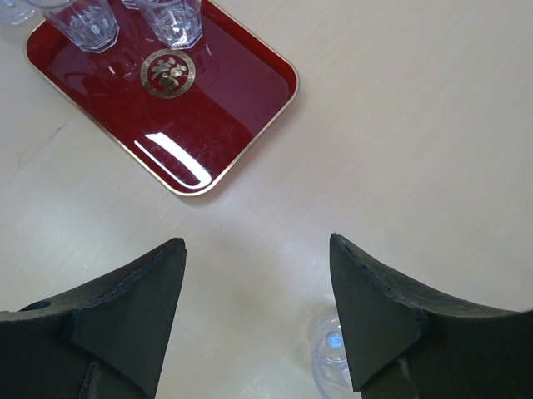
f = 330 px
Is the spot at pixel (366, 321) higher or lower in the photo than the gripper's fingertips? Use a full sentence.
In the photo, the spot at pixel (366, 321) appears lower than the gripper's fingertips.
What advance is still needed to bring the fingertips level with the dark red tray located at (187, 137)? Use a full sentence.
Ignoring sideways offset, the dark red tray is ahead of the fingertips along the gripper's axis by 17.3 centimeters.
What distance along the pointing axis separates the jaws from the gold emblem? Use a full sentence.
For the fingertips to be even with the gold emblem, the arm must advance 23.5 centimeters.
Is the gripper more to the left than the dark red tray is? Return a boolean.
False
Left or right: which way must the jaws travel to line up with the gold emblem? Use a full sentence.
Measured against the claw, the gold emblem lies left.
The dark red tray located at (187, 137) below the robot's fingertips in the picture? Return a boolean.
False.
